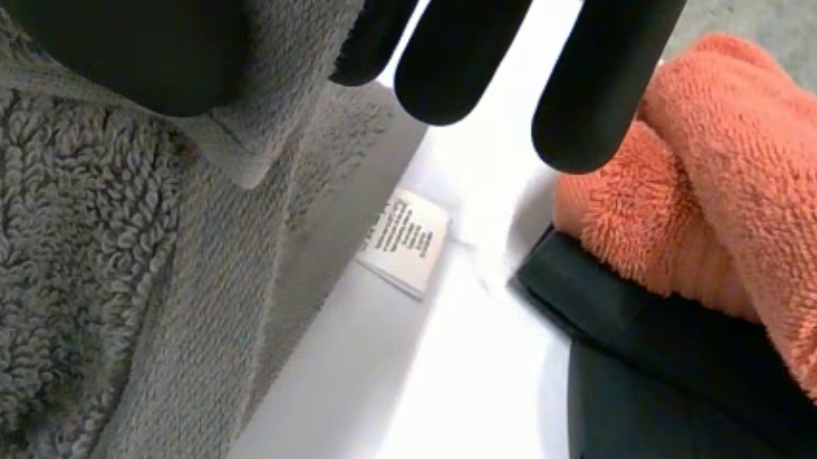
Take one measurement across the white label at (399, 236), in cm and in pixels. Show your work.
True size: about 2.5 cm
Edges: (375, 222), (439, 259)
Size in pixels = sqrt((439 - 375)^2 + (259 - 222)^2) = 74 px
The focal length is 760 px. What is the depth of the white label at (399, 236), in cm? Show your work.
Depth = focal length * true size / size in pixels = 760 * 2.5 / 74 = 25.7 cm
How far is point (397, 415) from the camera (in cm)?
20.2
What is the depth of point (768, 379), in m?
0.230
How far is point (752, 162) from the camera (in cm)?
19.7
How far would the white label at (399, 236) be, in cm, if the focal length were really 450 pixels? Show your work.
Depth = focal length * true size / size in pixels = 450 * 2.5 / 74 = 15.2 cm
